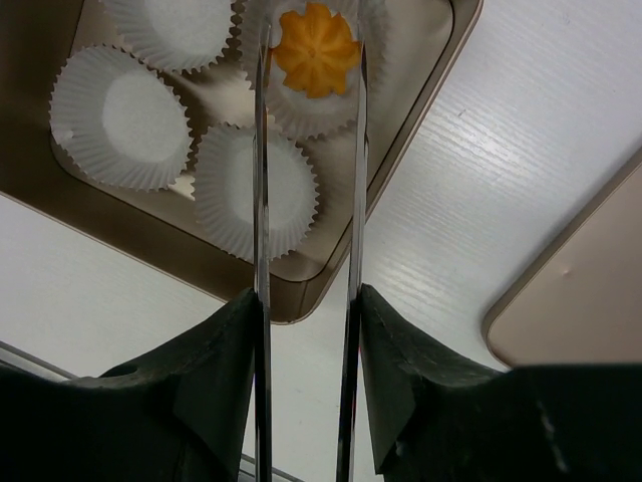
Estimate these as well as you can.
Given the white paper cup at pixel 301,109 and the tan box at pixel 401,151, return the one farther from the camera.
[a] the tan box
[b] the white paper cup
[b] the white paper cup
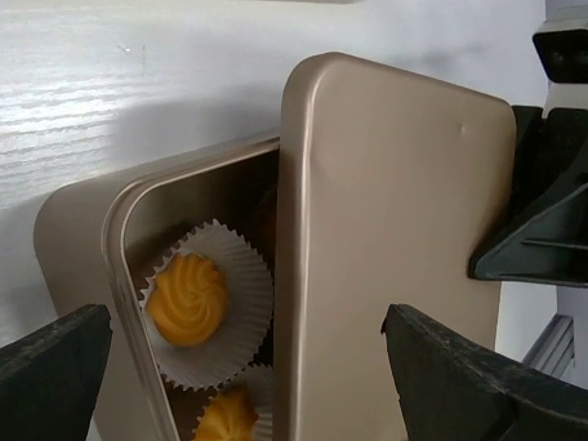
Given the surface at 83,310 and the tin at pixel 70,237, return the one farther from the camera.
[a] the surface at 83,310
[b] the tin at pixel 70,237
[b] the tin at pixel 70,237
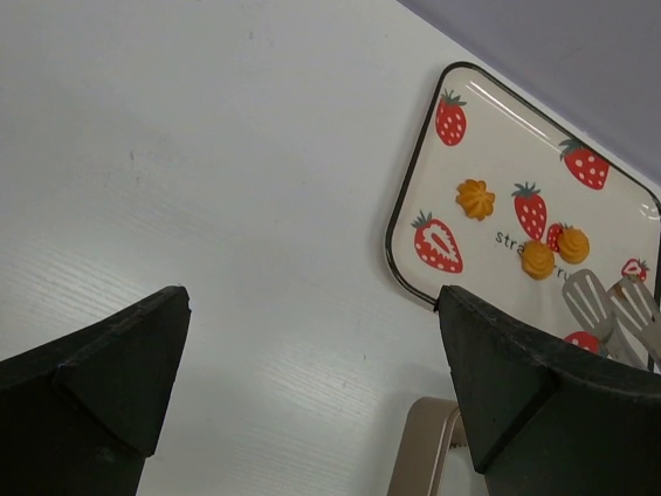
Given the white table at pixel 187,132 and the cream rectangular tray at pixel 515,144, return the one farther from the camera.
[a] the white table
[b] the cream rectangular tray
[b] the cream rectangular tray
